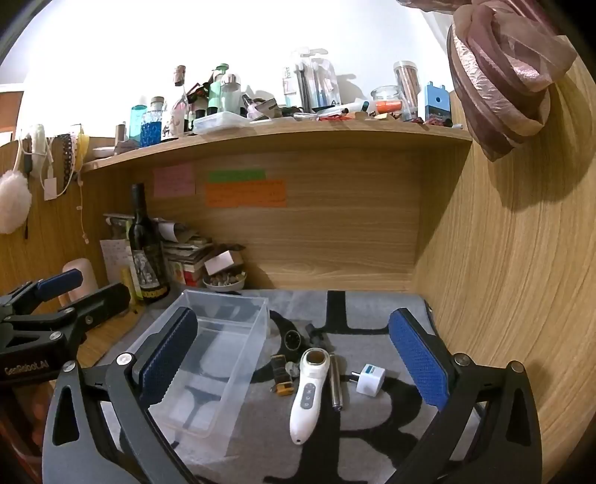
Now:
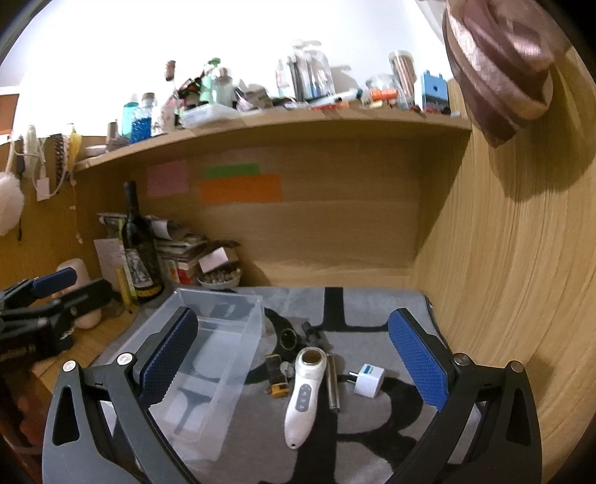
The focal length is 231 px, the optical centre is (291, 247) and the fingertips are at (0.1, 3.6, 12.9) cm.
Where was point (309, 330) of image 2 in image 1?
[312, 332]
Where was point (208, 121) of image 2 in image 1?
[218, 129]
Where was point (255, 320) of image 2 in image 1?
[261, 321]
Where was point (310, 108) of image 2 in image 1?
[318, 118]
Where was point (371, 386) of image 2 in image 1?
[372, 385]
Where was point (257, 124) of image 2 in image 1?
[266, 132]
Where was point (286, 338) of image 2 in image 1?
[290, 339]
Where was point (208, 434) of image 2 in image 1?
[217, 430]
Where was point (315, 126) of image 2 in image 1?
[322, 135]
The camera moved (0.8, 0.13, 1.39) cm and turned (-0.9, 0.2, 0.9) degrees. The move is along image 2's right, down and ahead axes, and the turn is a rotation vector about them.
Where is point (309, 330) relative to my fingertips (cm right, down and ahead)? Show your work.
Match in image 1: (312, 332)
Lens distortion: small
Without the rotation = (312, 332) rotated by (0.9, -0.2, -0.9) degrees = (312, 328)
Shift in x = 312 - 309 = 3 px, too small to triangulate
Estimated depth ≈ 36.2 cm
Right of the camera ≈ 3.0 cm
Down from the camera ≈ 13.7 cm
Offset = (right, down, depth) - fingertips = (3.0, 13.7, 36.2) - (0.1, 3.6, 12.9) = (2.9, 10.1, 23.3) cm
Would the fingertips close on that exact spot? no
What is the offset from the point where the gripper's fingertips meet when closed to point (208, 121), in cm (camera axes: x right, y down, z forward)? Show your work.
Match in image 1: (218, 129)
Lens distortion: too large to triangulate
Estimated depth ≈ 26.3 cm
Right of the camera ≈ -11.2 cm
Down from the camera ≈ -16.9 cm
Offset = (right, down, depth) - fingertips = (-11.2, -16.9, 26.3) - (0.1, 3.6, 12.9) = (-11.3, -20.5, 13.4) cm
Would the fingertips close on that exact spot? no
